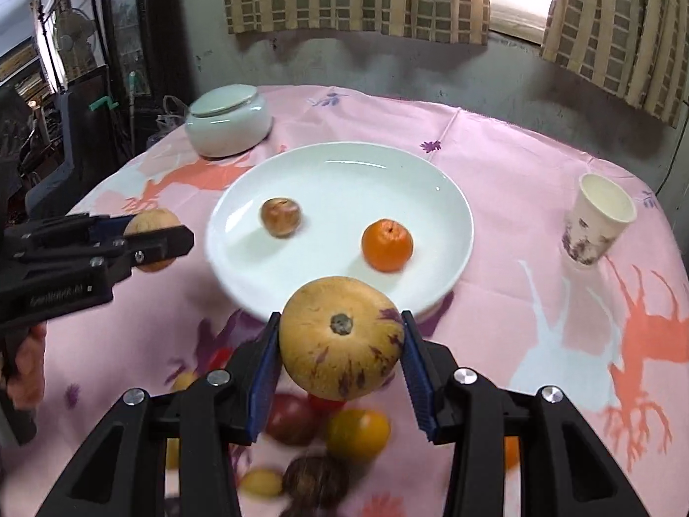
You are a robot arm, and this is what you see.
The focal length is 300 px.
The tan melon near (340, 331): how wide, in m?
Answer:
Roughly 0.044 meters.
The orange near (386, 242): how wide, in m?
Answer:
Roughly 0.044 meters.
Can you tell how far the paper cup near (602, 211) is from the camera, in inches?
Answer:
The depth is 7.6 inches.
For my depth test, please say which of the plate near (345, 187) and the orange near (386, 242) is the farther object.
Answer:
The plate, by depth.
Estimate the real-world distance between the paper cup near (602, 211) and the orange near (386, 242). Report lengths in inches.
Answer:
roughly 8.0 inches
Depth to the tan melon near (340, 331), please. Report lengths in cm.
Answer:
The depth is 9.5 centimeters.
